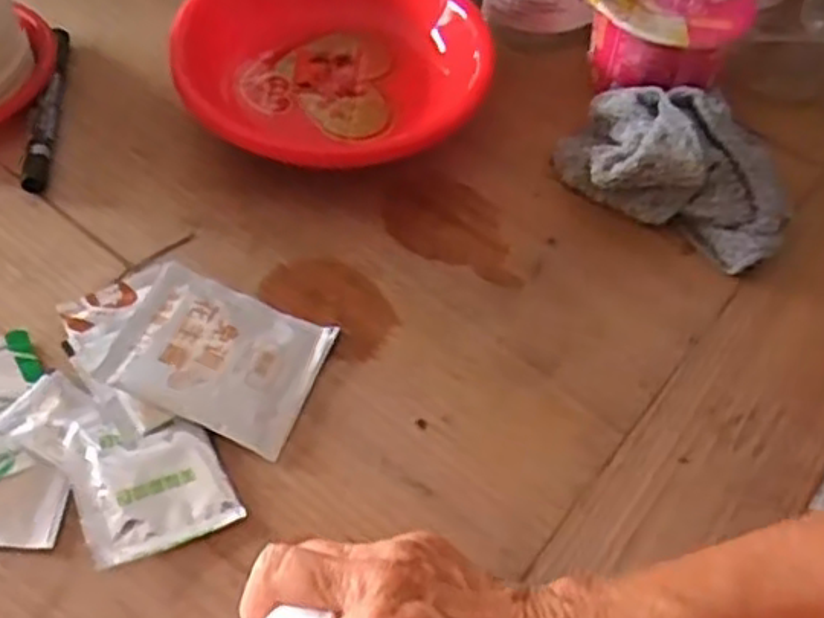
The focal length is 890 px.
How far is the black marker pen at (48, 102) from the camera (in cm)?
54.3
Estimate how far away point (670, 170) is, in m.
0.487
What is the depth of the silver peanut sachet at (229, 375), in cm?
43.9
